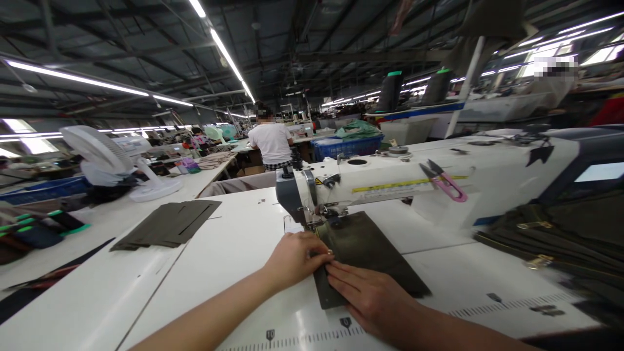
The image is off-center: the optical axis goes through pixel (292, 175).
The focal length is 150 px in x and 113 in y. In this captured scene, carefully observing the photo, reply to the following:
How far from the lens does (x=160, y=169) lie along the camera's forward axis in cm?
129.6

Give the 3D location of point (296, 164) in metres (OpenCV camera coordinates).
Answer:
(0.006, -0.024, 0.253)

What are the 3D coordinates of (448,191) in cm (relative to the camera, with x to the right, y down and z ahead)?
(23.4, 3.1, 22.9)

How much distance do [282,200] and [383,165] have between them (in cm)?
16.9

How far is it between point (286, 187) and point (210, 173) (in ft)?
3.759

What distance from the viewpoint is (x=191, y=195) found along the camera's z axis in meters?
0.812

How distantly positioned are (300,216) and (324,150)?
131.2 centimetres

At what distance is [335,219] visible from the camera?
242mm

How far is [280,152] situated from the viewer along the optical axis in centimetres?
147.3

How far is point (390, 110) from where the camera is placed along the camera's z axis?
466mm

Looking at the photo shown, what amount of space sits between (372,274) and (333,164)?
0.215 metres

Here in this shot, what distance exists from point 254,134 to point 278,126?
263 mm

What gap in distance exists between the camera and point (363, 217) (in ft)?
1.196

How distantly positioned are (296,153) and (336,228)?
0.252m

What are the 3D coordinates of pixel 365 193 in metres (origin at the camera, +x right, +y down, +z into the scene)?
(0.115, 0.036, 0.239)

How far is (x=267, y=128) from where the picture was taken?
137.8 cm

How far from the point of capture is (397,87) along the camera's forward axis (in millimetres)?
415

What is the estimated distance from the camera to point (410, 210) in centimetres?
39.0
